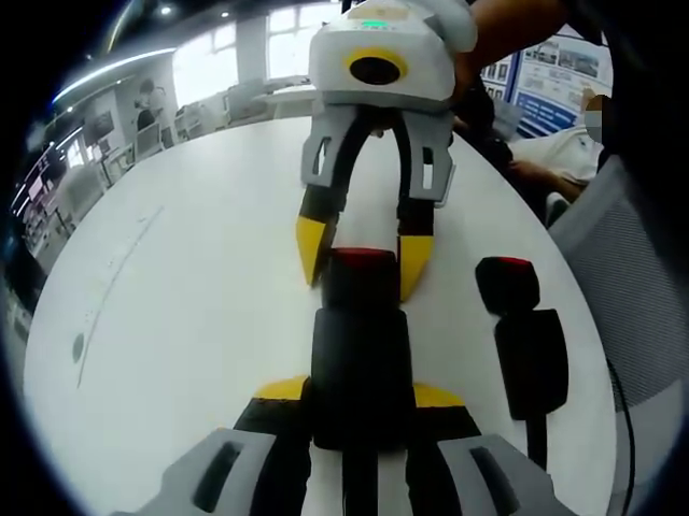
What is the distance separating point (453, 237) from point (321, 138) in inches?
5.97

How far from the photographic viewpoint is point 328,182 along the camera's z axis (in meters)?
0.138

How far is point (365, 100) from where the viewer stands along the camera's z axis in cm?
10.9

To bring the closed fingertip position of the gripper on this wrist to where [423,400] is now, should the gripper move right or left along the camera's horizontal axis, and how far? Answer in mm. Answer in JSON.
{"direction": "right", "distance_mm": 26}

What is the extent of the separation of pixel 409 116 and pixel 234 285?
0.175 meters

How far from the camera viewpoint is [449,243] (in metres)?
0.201

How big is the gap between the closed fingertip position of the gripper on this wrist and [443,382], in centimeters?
5.0

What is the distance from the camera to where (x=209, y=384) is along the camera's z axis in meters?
0.112

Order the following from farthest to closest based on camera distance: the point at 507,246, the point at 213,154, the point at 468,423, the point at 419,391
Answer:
the point at 213,154 > the point at 507,246 > the point at 419,391 > the point at 468,423

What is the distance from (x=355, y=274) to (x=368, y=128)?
0.350ft

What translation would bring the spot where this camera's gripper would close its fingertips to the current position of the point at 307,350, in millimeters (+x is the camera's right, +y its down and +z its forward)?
(-34, -14, 18)

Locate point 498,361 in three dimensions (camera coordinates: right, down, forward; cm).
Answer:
(9.9, 5.8, 12.9)

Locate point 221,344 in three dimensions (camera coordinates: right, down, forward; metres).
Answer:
(-0.091, 0.045, 0.131)

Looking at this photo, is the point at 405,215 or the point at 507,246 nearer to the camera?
the point at 405,215

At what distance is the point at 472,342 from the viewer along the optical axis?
0.139 m

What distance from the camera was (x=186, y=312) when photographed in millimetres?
144

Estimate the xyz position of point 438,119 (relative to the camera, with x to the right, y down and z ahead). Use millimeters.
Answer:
(52, -99, 111)

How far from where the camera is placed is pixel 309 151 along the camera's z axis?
0.440 feet

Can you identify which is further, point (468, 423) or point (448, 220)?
point (448, 220)

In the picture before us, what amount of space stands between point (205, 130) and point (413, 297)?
4.480 m

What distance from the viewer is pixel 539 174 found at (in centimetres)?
66.6

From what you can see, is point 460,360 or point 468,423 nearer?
point 468,423

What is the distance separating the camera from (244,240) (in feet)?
0.640

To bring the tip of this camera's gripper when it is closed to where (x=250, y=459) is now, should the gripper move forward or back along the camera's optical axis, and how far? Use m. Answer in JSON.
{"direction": "back", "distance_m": 0.070}

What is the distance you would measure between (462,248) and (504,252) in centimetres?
5.3

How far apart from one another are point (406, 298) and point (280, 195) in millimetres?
189

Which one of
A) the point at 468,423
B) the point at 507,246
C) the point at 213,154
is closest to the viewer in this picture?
the point at 468,423
